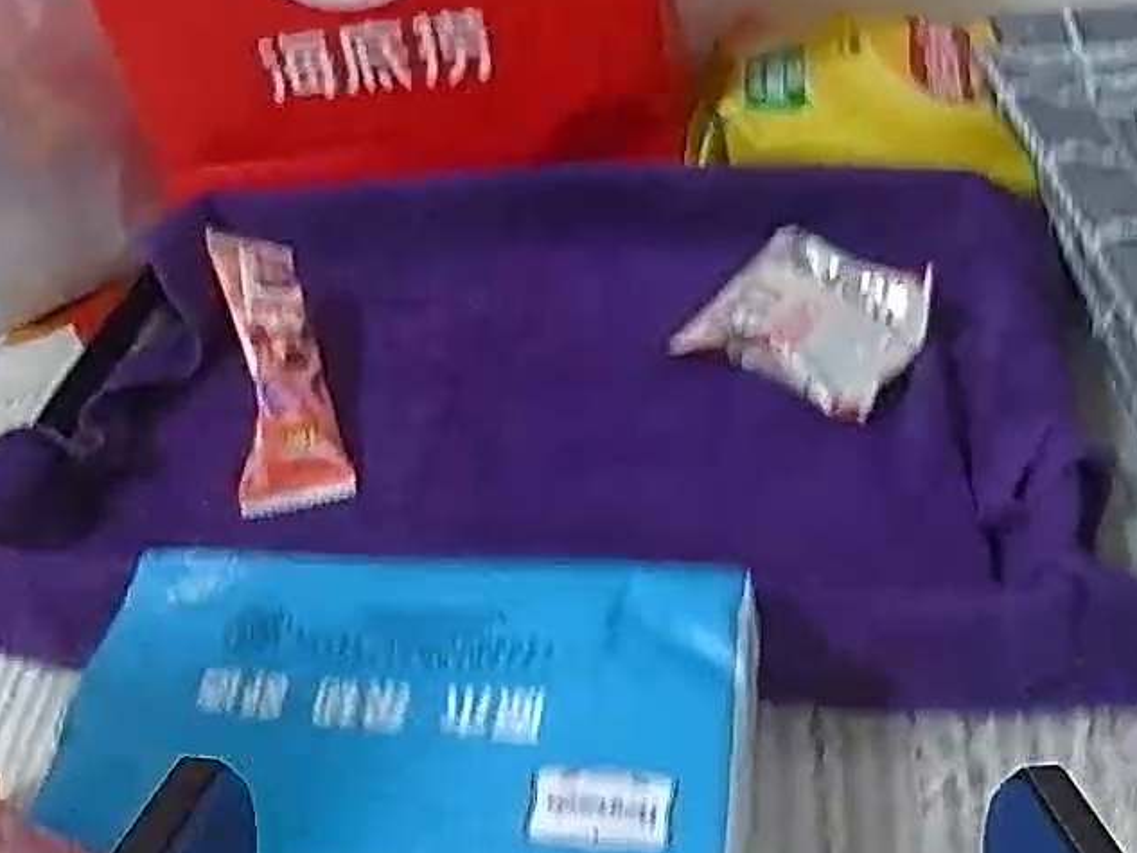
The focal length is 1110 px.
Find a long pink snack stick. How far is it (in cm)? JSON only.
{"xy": [277, 376], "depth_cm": 36.0}
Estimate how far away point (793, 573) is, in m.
0.302
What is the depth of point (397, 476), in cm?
35.2
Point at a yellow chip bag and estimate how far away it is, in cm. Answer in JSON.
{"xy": [850, 94], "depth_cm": 41.8}
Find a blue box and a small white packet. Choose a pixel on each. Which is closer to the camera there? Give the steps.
Blue box: pixel (417, 751), depth ≈ 21.2 cm
Small white packet: pixel (816, 322), depth ≈ 35.2 cm
Compare the depths: 21.2 < 35.2
Closer: blue box
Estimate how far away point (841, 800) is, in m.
0.256
